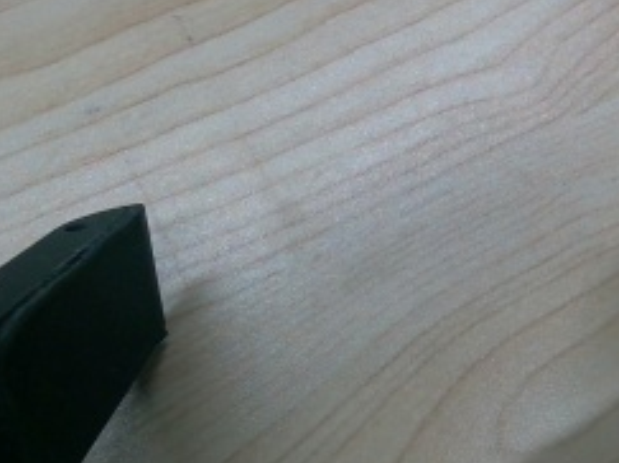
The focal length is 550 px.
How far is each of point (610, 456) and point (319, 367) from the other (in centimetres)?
6.2

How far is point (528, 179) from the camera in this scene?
12.4cm

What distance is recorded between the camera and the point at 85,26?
138mm

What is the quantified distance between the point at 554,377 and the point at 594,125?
63mm

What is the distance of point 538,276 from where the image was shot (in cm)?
11.7

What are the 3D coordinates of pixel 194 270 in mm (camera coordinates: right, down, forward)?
(-24, 9, 125)

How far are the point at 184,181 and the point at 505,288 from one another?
0.076 meters

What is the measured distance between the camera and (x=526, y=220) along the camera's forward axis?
121 millimetres

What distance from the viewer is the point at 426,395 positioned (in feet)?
0.362

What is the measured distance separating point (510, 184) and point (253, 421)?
77 mm

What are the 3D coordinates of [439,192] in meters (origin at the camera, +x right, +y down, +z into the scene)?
(0.030, -0.009, 0.125)

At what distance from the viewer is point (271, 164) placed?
0.428ft

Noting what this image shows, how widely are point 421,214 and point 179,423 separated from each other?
0.067m

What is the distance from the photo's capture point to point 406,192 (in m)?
0.126

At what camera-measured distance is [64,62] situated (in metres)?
0.134

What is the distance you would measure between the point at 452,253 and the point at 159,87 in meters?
0.075

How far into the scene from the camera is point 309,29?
0.138m

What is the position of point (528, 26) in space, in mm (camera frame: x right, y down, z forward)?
(56, -52, 136)
